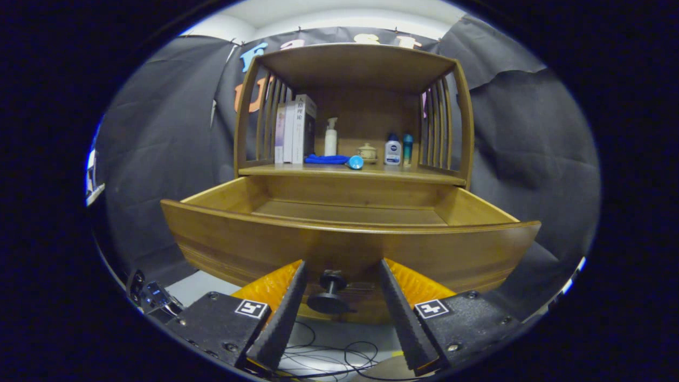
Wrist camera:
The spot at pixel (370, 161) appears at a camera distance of 0.68 m.
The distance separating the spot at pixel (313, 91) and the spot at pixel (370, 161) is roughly 0.46 m.
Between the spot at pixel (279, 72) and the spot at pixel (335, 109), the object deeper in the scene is the spot at pixel (335, 109).
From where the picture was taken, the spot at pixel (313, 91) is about 0.69 m away.
